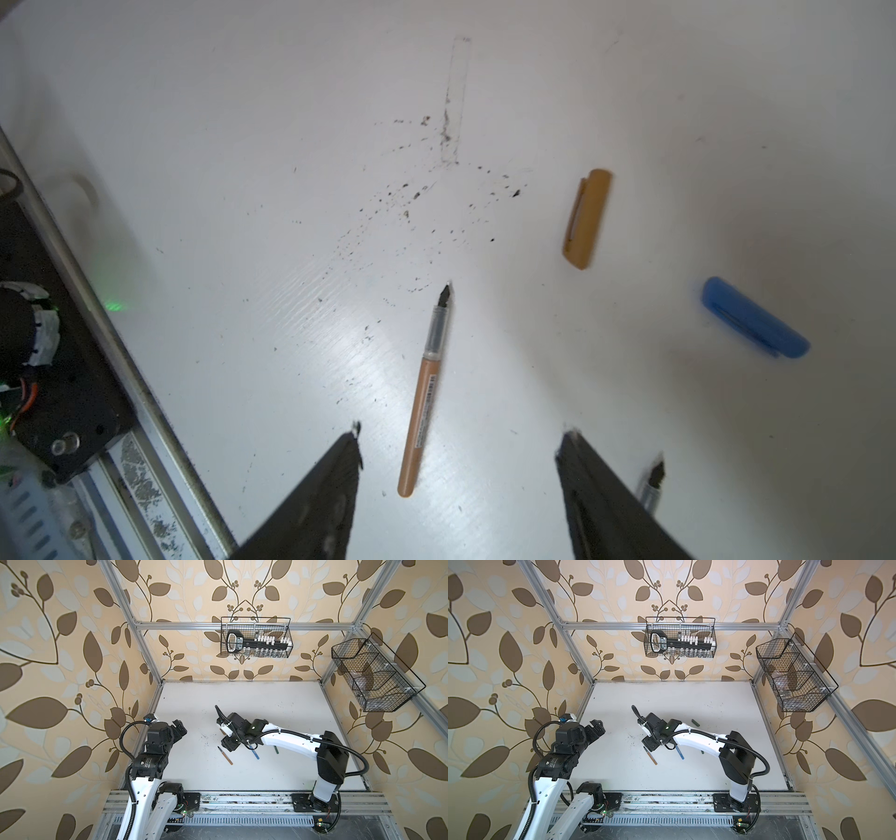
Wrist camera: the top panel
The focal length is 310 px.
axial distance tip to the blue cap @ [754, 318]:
8.4 cm
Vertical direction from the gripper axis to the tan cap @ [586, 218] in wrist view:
up
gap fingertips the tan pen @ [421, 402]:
10.5 cm
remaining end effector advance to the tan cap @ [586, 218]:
12.3 cm
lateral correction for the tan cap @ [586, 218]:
right
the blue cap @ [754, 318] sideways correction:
right: 17.0 cm
